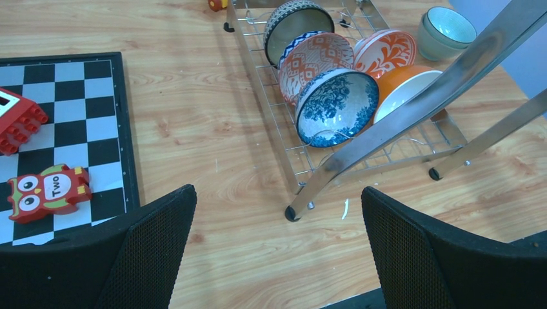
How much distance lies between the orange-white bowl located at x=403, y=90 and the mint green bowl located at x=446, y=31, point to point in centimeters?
The distance is about 34.7 centimeters.

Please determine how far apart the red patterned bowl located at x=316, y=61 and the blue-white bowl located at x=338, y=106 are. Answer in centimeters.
I'd say 7.3 centimeters.

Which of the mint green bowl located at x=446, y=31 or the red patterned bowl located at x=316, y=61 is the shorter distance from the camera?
The red patterned bowl, I think.

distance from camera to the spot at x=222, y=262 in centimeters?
Roughly 33.5 centimeters.

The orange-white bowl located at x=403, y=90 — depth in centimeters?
About 36.3 centimeters from the camera.

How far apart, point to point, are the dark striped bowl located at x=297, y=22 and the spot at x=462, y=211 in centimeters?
Around 39.2 centimeters.

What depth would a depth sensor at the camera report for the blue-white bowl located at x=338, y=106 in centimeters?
The camera is 41.1 centimeters from the blue-white bowl located at x=338, y=106.

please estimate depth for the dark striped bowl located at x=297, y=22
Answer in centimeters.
Estimated at 40.3 centimeters.

